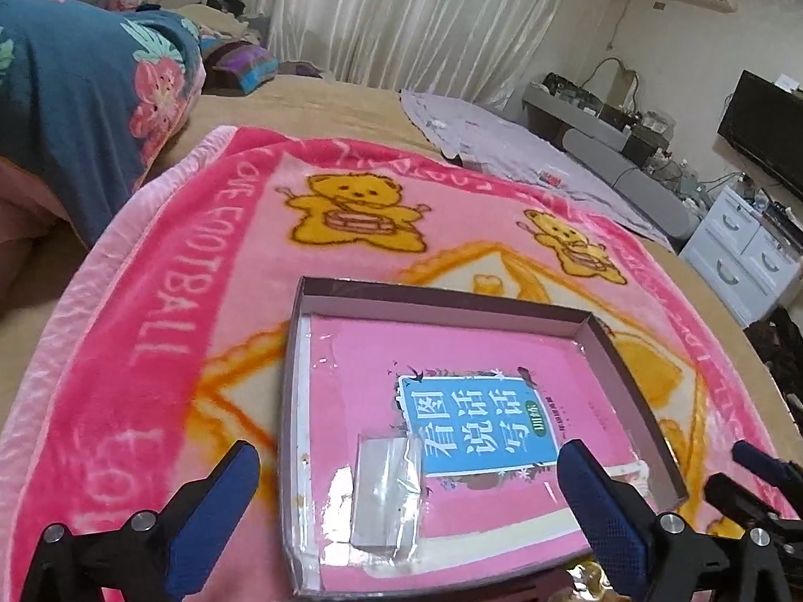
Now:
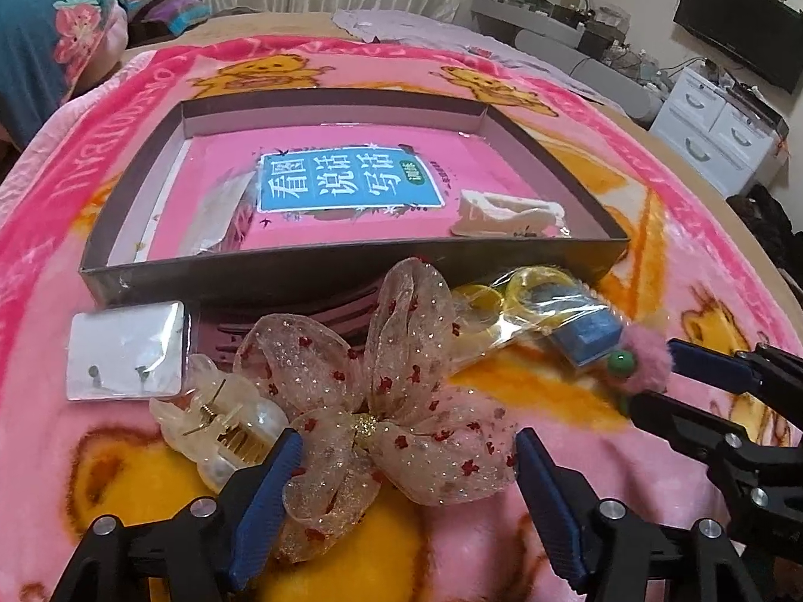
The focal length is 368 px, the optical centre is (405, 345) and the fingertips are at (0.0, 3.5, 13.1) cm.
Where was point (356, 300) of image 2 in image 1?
[519, 592]
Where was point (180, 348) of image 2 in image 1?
out of view
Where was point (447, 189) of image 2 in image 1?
[563, 441]
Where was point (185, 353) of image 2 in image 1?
out of view
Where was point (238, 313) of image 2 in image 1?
out of view
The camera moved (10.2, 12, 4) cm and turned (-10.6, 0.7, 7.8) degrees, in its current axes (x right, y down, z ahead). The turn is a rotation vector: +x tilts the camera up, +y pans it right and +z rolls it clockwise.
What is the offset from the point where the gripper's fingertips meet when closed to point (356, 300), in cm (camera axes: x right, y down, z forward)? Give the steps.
Same point in image 1: (519, 592)
Lens distortion: too large to triangulate
Depth ≈ 15.3 cm
Right of the camera = (x − centre x) × depth ÷ focal length = (356 − 405) × 15.3 ÷ 368 = -2.0 cm
Down from the camera = (y − centre y) × depth ÷ focal length = (300 − 345) × 15.3 ÷ 368 = -1.9 cm
From the fingertips = (right, down, depth) − fingertips = (-2.0, -1.9, 15.3) − (0.0, 3.5, 13.1) = (-2.0, -5.4, 2.2) cm
Between the fingers? no
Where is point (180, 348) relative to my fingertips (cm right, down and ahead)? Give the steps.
Same point in image 1: out of view, so can't triangulate
Depth ≈ 12.7 cm
Right of the camera ≈ -9.0 cm
Down from the camera ≈ 0.1 cm
From the fingertips = (right, down, depth) − fingertips = (-9.0, 0.1, 12.7) − (0.0, 3.5, 13.1) = (-9.0, -3.4, -0.4) cm
Between the fingers? no
